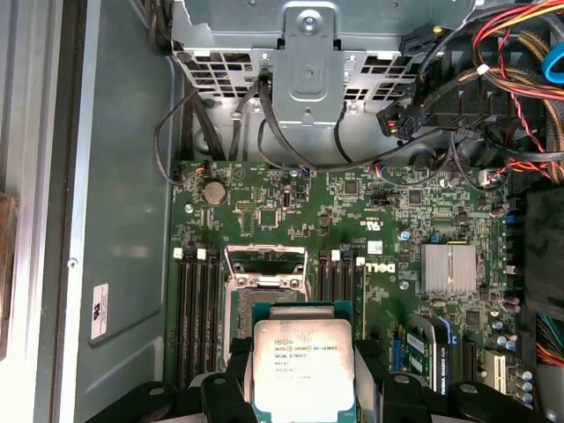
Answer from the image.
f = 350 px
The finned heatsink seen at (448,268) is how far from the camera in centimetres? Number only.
30.1

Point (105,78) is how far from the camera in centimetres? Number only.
20.3

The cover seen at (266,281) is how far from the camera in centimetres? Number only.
30.4

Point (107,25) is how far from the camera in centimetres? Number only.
20.2

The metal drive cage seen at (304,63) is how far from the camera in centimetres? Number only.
24.1

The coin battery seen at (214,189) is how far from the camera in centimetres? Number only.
31.3

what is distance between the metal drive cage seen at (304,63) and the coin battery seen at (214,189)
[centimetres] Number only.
13.3

